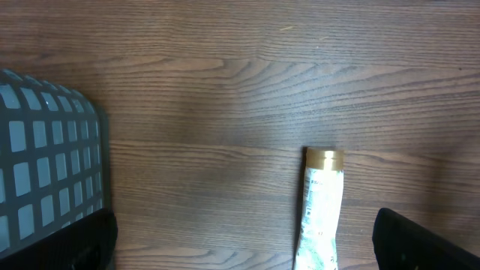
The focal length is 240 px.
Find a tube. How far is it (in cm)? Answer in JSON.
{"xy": [316, 257], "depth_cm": 32.8}
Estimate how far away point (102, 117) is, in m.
0.36
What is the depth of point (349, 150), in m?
0.36
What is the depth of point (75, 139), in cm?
27.8
